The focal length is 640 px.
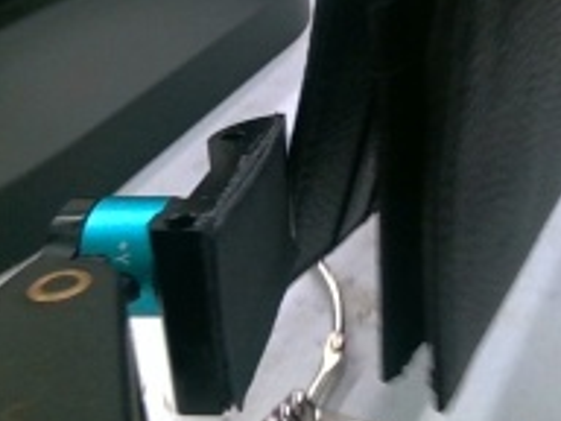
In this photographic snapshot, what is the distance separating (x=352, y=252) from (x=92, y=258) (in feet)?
0.461

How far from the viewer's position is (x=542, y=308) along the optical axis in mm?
188

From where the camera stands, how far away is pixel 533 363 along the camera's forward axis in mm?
175

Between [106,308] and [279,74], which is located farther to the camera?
[279,74]

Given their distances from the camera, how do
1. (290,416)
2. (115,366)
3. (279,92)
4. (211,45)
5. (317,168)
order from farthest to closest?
1. (279,92)
2. (211,45)
3. (290,416)
4. (317,168)
5. (115,366)

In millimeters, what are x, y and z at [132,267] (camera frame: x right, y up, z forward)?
(-18, -7, 86)

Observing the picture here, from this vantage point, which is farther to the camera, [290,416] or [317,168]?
[290,416]

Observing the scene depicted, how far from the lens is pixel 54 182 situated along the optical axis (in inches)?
8.62

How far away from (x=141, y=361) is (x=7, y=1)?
25.1 cm

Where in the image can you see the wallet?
(492, 68)

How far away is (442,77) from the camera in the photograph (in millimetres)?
84

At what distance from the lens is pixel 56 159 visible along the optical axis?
216mm

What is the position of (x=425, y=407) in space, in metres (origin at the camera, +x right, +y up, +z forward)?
(0.039, -0.053, 0.170)

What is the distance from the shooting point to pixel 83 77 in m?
0.308

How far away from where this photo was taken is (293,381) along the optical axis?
0.592ft

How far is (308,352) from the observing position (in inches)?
7.38

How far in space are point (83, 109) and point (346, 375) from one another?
0.566 feet
